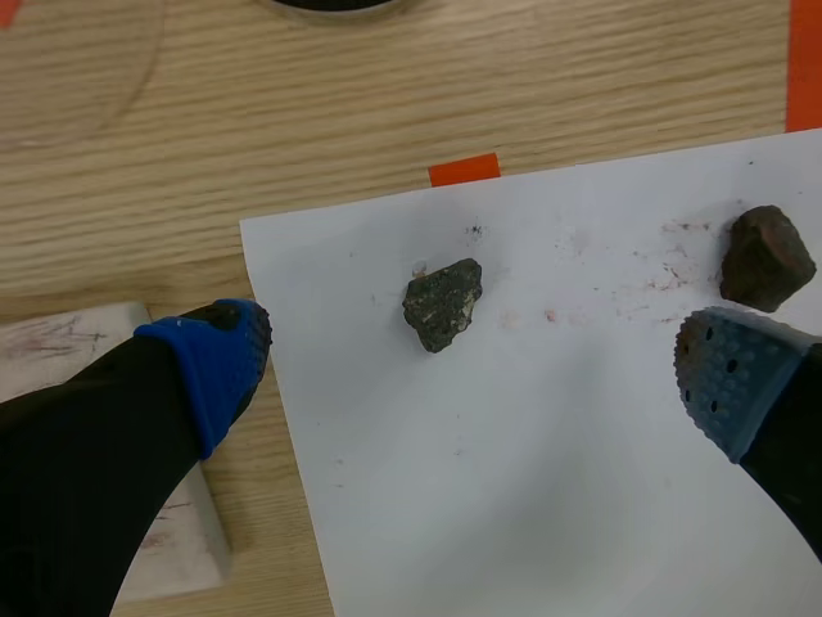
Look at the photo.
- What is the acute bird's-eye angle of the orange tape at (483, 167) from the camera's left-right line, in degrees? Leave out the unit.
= 10
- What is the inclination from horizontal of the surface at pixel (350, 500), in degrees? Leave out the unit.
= 0
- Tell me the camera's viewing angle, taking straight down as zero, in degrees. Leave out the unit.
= 14
